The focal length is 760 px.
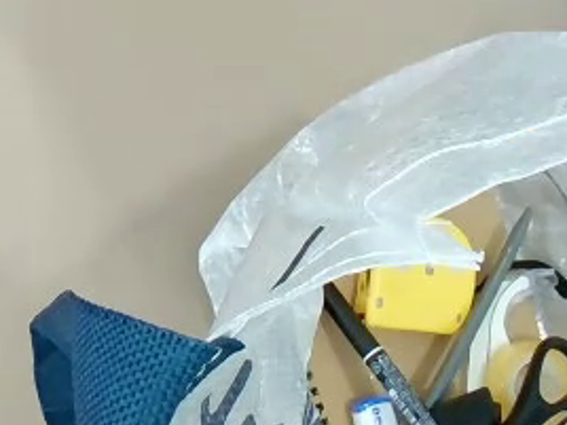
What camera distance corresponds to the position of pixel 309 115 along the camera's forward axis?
397 millimetres

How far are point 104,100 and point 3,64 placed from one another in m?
0.056

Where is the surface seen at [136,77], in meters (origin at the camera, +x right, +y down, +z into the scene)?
(-0.073, -0.070, 0.379)

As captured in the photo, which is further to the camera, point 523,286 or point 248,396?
point 523,286

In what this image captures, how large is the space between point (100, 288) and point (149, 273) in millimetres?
25

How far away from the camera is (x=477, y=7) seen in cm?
43.3

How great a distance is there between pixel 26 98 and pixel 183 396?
28.3 cm

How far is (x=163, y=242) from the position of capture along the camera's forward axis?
1.216 ft

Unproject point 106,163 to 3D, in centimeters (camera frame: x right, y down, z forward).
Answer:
(-8.6, -2.5, 36.9)

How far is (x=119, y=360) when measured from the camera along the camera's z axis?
12.0cm

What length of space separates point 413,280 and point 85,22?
20.9cm

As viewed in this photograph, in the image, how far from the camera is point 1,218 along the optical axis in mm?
353

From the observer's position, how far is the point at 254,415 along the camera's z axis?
0.152 metres

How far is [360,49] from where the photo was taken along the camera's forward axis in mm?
410

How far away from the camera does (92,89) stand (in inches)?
14.67
